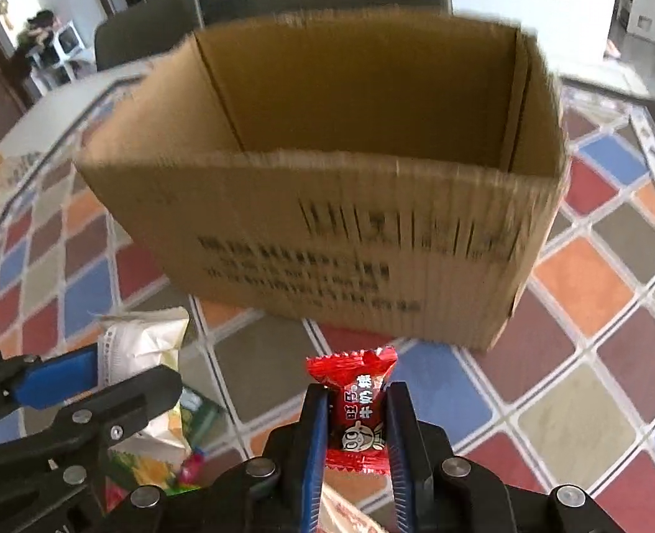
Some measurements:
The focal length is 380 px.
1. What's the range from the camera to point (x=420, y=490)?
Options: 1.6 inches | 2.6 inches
2.6 inches
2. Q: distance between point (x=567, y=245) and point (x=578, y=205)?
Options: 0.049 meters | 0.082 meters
0.049 meters
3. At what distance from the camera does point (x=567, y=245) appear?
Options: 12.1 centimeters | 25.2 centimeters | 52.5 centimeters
25.2 centimeters
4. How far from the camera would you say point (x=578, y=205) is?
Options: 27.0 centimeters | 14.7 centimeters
27.0 centimeters
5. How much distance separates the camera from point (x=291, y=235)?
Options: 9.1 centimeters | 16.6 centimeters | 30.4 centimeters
16.6 centimeters
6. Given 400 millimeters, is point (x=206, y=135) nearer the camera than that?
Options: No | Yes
Yes
